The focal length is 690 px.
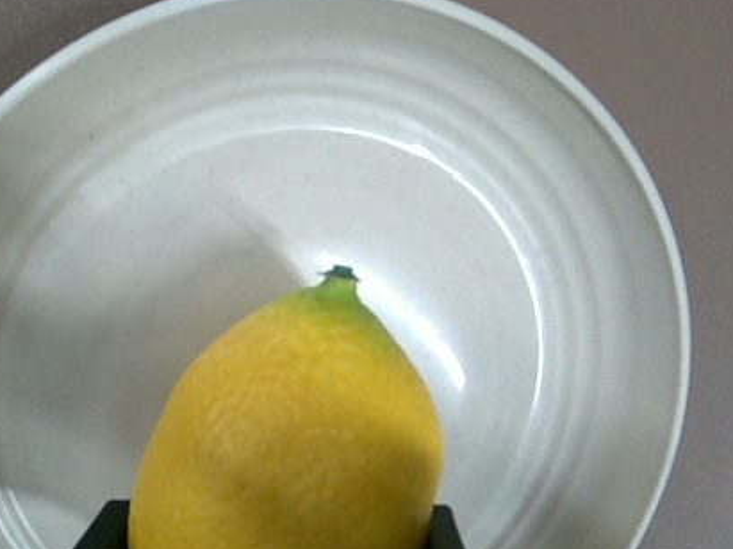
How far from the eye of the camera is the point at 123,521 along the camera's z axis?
143 mm

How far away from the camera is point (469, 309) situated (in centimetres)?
18.7

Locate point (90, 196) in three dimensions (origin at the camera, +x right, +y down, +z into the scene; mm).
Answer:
(-61, -17, 150)

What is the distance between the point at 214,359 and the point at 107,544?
0.04 m

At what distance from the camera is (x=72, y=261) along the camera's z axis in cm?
15.2

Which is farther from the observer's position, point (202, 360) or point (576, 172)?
point (576, 172)

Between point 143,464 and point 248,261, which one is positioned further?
point 248,261

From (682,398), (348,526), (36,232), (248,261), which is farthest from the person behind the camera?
(682,398)

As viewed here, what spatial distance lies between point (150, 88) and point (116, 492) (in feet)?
0.32

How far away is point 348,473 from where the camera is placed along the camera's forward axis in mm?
121

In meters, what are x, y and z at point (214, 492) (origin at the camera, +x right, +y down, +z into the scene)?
(-0.026, 0.038, 0.118)

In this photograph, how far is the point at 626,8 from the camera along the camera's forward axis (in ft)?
0.63

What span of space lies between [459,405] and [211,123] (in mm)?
100

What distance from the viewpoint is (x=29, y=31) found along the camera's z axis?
0.486ft

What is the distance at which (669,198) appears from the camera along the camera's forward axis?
0.21 m

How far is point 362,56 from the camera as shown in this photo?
0.512 ft

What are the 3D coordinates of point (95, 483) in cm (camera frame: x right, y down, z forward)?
(-6.7, 5.1, 16.4)

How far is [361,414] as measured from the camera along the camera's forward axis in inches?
4.92

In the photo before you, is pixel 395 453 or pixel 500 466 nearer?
pixel 395 453

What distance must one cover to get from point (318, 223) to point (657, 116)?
0.10 m

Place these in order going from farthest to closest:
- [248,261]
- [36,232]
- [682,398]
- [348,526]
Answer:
[682,398]
[248,261]
[36,232]
[348,526]
